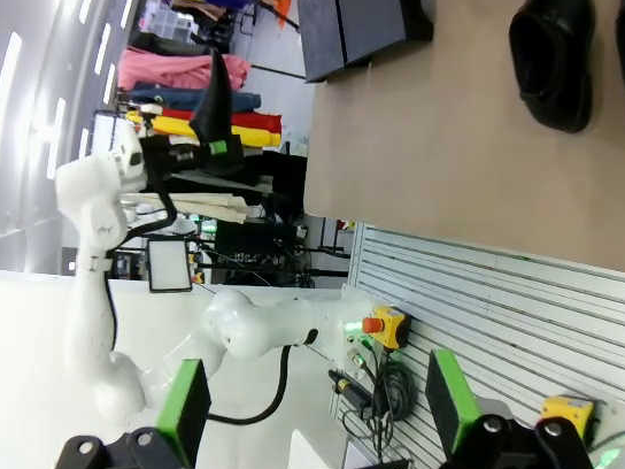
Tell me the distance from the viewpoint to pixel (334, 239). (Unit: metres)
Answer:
2.82
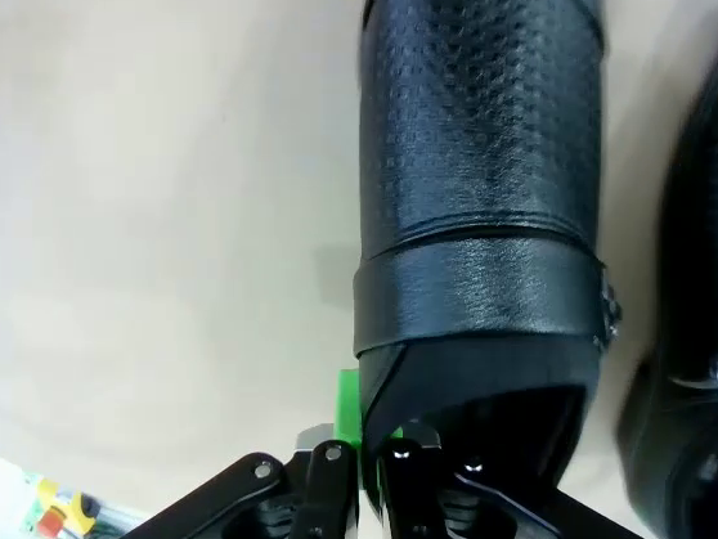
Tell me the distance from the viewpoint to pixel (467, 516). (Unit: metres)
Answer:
0.09
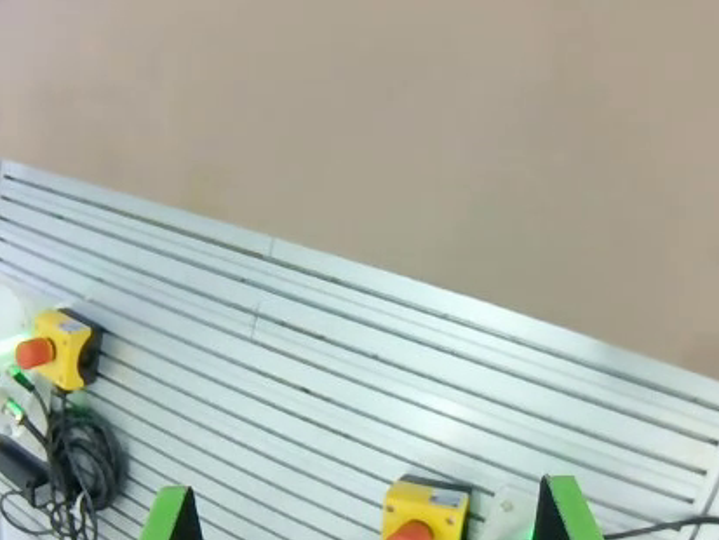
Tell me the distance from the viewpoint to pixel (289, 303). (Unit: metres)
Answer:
0.64
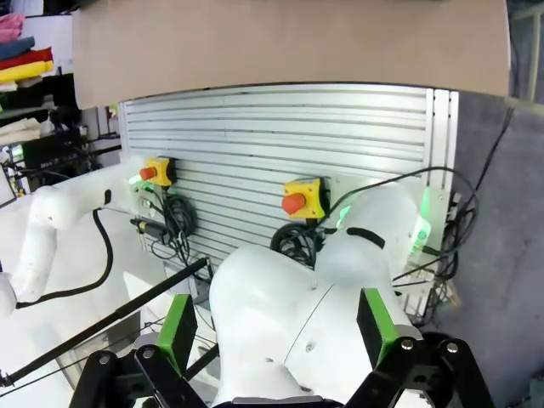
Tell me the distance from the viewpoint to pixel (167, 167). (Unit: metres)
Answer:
0.88
